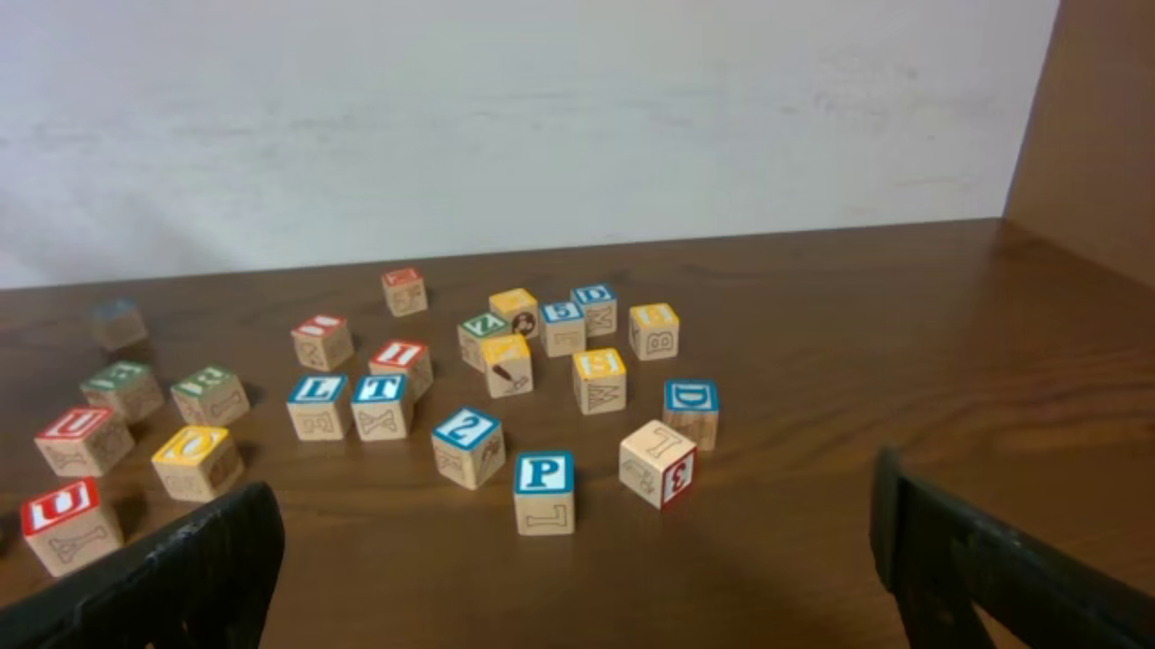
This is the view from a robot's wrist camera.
If a cursor that belongs on the red-faced cube near (403,357) sat on the pale wooden cube near (656,453) instead, which way would it be off, left or right?
right

If the red-faced cube near (403,357) were in the middle of the frame, which direction, left or right, would the camera turn to put the pale wooden cube near (656,453) there instead?
right

